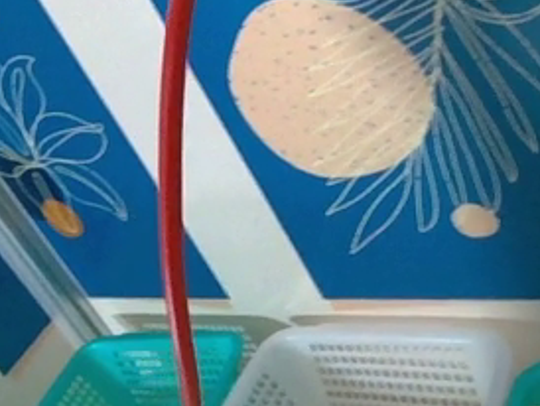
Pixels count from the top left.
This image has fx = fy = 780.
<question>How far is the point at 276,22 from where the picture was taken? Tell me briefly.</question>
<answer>Approximately 0.593 metres.</answer>
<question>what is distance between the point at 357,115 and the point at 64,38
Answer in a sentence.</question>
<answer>The distance is about 0.292 metres.</answer>
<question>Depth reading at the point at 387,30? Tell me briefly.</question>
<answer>Looks like 0.556 metres.</answer>
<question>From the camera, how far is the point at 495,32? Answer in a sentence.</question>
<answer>That's 0.521 metres.</answer>
